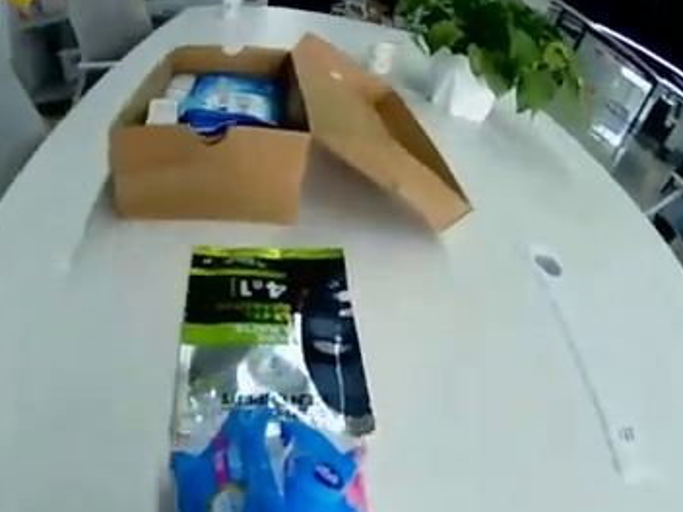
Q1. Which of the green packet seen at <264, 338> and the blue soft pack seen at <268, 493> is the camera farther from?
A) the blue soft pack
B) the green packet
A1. B)

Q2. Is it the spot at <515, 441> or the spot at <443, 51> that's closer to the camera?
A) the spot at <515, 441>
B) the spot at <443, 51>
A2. A)

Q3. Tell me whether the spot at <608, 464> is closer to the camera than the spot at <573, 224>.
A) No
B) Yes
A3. B)

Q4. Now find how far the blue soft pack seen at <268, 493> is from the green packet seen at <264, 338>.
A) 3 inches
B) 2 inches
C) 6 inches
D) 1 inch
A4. C)

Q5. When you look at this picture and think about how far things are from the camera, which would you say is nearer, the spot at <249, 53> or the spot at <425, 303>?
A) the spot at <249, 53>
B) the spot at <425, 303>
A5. B)

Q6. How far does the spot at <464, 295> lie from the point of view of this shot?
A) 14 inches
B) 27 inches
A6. A)

